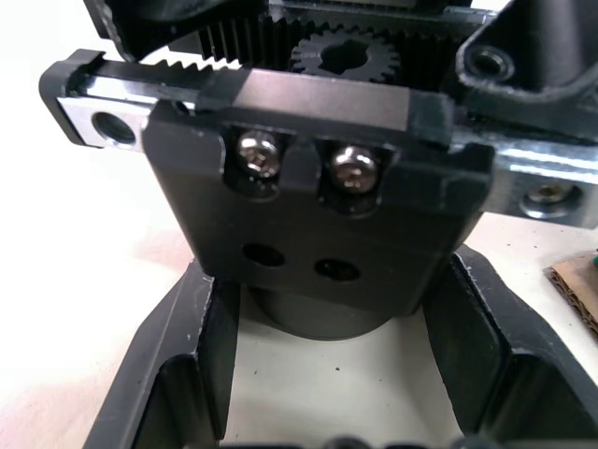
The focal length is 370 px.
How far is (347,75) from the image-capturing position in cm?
5.3

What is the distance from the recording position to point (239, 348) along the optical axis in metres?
0.09

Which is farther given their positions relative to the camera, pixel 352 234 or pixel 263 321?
pixel 263 321

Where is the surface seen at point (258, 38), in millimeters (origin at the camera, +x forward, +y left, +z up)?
(63, 7, 31)

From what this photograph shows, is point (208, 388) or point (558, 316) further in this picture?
point (558, 316)

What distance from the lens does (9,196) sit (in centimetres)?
11.7

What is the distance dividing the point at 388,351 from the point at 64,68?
0.09 meters

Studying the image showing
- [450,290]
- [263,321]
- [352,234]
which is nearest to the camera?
[352,234]

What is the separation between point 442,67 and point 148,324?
0.219 ft

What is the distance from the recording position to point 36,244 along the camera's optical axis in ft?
0.35

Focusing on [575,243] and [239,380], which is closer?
[239,380]

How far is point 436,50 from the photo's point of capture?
5.9 centimetres

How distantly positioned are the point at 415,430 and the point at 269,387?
0.109 ft

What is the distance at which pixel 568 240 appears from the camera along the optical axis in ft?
0.35

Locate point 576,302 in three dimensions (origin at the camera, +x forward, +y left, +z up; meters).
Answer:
(0.094, -0.071, -0.021)

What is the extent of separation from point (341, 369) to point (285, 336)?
1.6 cm

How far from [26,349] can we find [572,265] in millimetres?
143

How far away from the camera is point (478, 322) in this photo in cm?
6.2

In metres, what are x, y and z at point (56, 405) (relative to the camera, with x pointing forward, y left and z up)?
(0.082, 0.055, -0.042)

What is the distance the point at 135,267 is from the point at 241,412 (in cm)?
4.9

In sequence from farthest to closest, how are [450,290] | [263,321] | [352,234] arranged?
[263,321], [450,290], [352,234]

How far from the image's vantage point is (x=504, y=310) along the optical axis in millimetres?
61

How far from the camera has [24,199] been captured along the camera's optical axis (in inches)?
4.60
